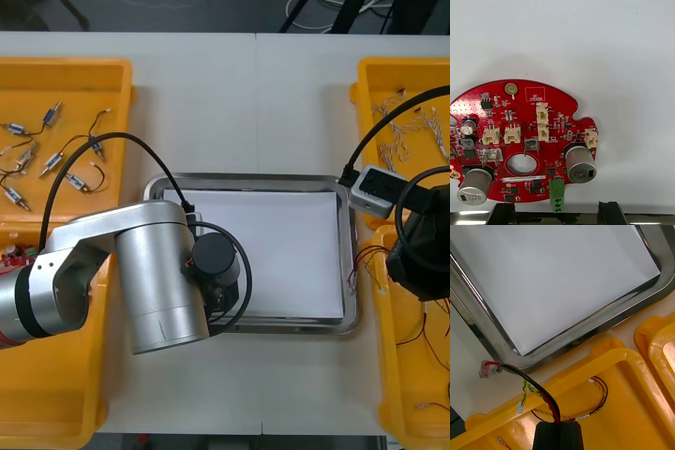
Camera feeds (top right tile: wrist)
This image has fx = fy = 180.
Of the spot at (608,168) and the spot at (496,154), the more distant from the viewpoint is the spot at (608,168).
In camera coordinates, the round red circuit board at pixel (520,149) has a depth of 10.6 cm.
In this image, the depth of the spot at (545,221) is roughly 13.0 cm.
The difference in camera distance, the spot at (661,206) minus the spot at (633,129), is 2.5 cm.
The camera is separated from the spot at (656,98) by 11.7 cm.
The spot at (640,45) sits 10.6 cm from the camera.
